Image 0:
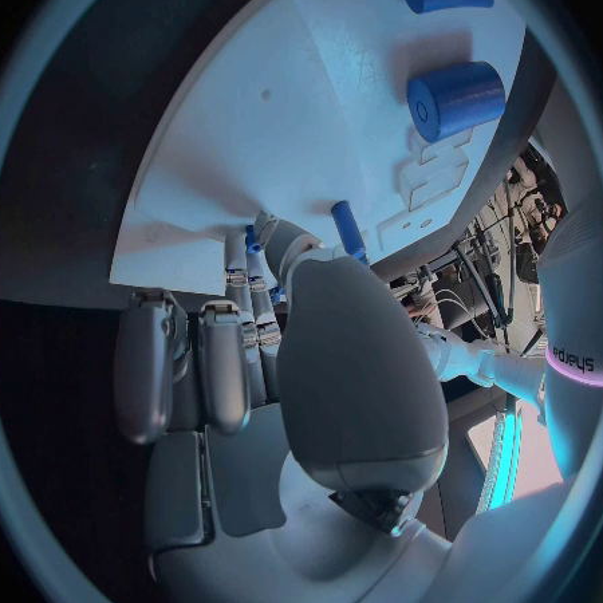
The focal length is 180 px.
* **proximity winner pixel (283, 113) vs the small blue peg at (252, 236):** Pixel (283, 113).
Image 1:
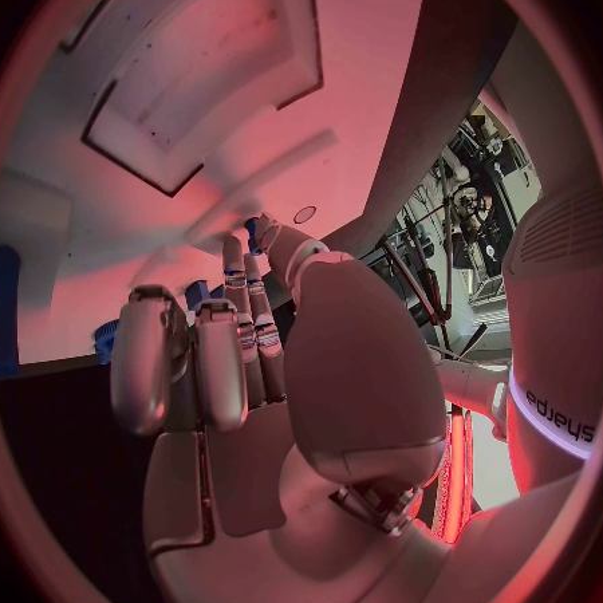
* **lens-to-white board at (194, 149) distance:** 5 centimetres.
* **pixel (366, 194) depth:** 20 centimetres.
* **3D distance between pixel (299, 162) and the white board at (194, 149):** 7 centimetres.
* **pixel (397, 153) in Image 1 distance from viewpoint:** 15 centimetres.
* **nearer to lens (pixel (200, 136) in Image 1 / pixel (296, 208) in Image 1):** Pixel (200, 136) in Image 1.
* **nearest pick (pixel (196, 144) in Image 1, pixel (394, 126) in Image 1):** Pixel (196, 144) in Image 1.
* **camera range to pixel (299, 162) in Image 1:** 10 centimetres.
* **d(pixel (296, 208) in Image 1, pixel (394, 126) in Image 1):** 10 centimetres.
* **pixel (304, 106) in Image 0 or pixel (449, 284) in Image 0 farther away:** Pixel (449, 284) in Image 0.
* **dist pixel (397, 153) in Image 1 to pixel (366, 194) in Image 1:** 6 centimetres.
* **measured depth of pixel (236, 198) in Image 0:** 11 centimetres.
